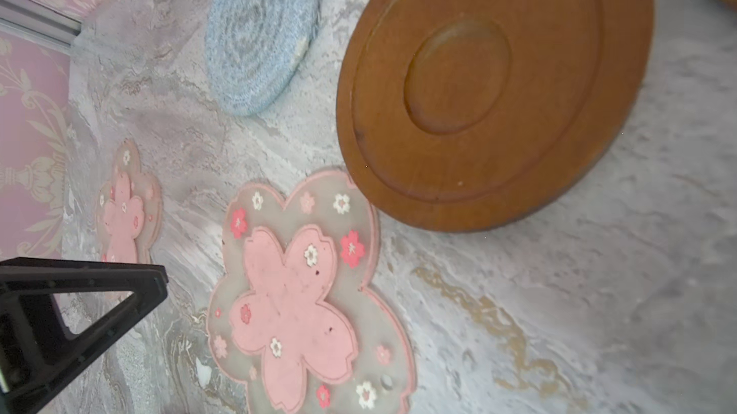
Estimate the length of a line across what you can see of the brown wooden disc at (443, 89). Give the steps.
Actual span ≈ 10.7 cm
Endpoints: (338, 89), (637, 89)
Apparent span = 637 - 338 = 299 px
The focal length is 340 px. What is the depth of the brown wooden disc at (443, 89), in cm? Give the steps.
Distance = focal length * actual span / apparent span = 340 * 10.7 / 299 = 12.2 cm
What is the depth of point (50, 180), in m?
0.524
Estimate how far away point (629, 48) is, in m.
0.097
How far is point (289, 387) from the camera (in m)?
0.192
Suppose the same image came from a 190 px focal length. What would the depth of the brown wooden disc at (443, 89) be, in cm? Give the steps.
Distance = focal length * actual span / apparent span = 190 * 10.7 / 299 = 6.8 cm
